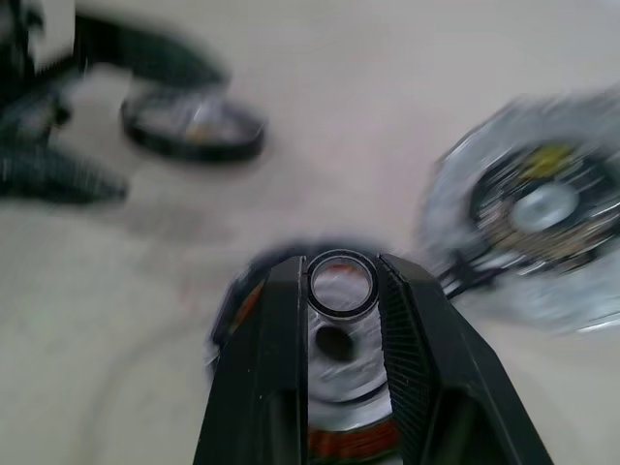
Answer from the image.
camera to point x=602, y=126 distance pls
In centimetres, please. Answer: 13.0 centimetres
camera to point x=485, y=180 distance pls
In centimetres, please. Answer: 15.5 centimetres
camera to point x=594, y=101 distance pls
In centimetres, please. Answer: 13.3 centimetres
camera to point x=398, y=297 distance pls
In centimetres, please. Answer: 7.8 centimetres
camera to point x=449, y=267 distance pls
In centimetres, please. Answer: 14.6 centimetres
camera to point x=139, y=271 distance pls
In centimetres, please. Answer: 18.4 centimetres
